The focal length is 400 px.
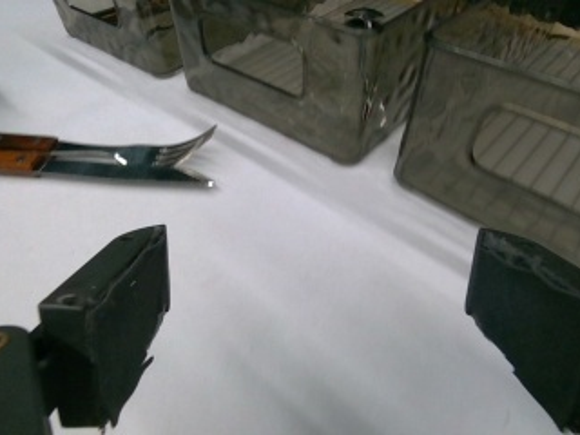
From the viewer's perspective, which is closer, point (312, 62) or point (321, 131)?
point (312, 62)

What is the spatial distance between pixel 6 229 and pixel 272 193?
0.462 ft

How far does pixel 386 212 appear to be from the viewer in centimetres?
20.1

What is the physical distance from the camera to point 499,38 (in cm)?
25.1

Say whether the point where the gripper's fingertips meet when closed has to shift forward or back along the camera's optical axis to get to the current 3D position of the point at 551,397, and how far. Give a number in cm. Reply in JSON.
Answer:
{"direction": "back", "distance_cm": 4.0}

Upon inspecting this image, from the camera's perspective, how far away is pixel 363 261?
181mm

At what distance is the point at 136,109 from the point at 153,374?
19.3 cm

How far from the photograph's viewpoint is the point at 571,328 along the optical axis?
68 millimetres

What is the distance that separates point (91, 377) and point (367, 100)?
0.579 feet

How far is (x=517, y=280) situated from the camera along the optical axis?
0.262 ft

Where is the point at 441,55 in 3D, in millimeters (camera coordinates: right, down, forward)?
(60, -65, 158)

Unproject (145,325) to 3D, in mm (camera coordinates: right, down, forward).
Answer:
(-30, 22, 80)

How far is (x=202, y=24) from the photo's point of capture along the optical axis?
0.235 meters

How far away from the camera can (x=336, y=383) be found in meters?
0.145

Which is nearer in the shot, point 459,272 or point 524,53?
point 459,272

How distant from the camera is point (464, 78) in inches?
6.20

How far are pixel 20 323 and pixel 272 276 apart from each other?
109 mm

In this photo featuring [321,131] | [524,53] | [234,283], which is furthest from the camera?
[524,53]

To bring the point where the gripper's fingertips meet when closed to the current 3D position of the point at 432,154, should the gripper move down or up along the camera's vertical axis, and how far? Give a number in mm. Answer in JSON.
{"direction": "up", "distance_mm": 36}

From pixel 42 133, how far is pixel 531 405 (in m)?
0.303

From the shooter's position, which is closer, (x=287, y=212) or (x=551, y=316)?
(x=551, y=316)

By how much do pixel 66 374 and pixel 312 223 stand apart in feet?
0.475

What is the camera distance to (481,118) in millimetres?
162

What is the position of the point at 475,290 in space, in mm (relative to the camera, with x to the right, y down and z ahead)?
(44, 17, 94)

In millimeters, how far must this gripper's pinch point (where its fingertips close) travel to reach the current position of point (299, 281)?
66

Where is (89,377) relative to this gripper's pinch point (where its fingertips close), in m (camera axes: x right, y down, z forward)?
(-0.038, 0.019, -0.050)

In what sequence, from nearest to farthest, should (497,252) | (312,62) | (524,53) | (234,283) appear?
(497,252), (234,283), (312,62), (524,53)
